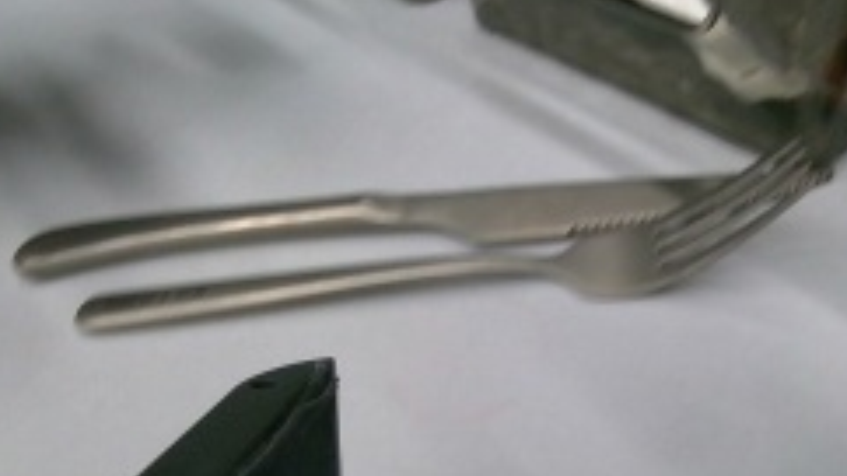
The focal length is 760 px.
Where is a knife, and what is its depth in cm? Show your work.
Pixel: (554, 211)
Endpoints: (18, 249), (681, 200)
Span in pixels = sqrt((681 - 18)^2 + (249 - 200)^2) = 665 px
Actual span: about 19.2 cm
Depth = focal length * actual span / span in pixels = 760 * 19.2 / 665 = 21.9 cm
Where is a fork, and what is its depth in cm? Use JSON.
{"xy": [621, 264], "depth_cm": 18.6}
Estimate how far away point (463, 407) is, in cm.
16.9
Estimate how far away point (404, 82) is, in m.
0.262
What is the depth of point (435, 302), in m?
0.191
